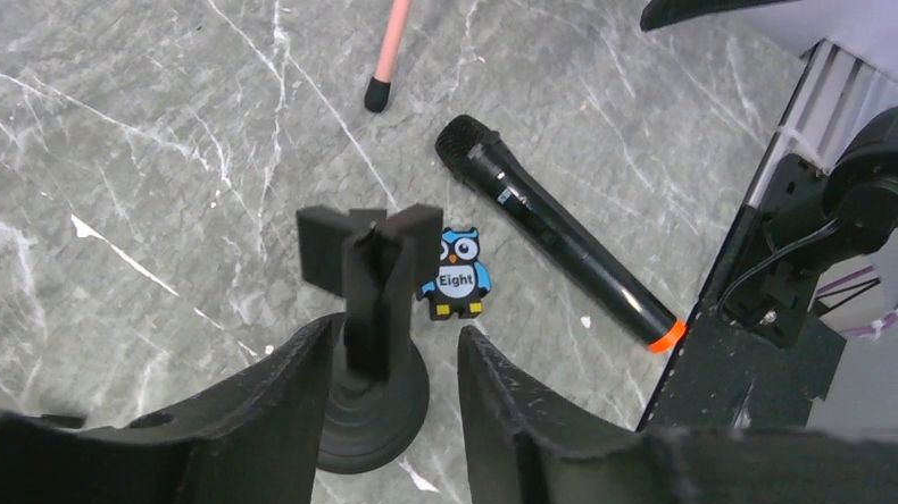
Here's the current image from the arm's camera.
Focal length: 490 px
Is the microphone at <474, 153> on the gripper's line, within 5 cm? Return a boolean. false
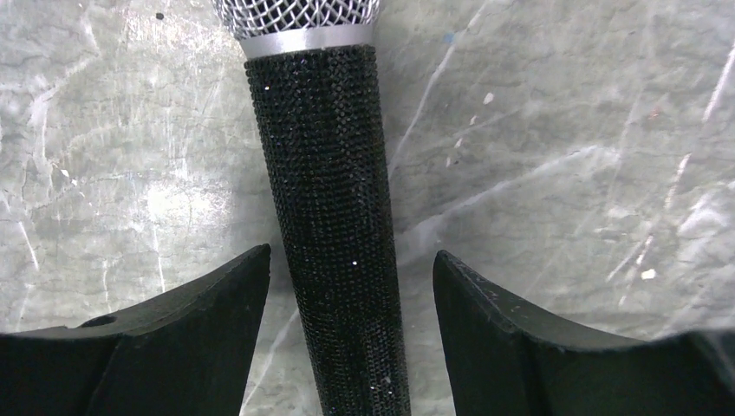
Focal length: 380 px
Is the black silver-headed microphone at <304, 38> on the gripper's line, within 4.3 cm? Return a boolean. false
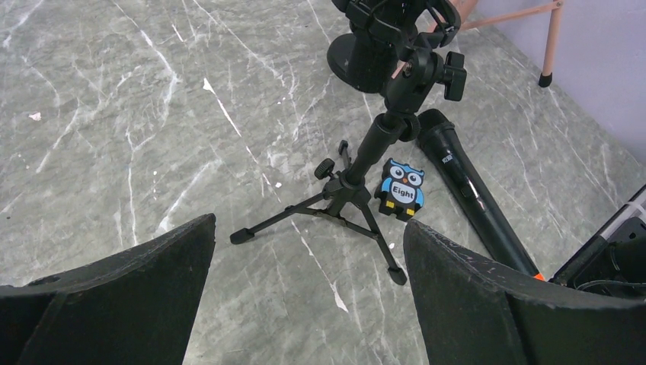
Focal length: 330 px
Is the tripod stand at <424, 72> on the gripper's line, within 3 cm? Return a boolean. false
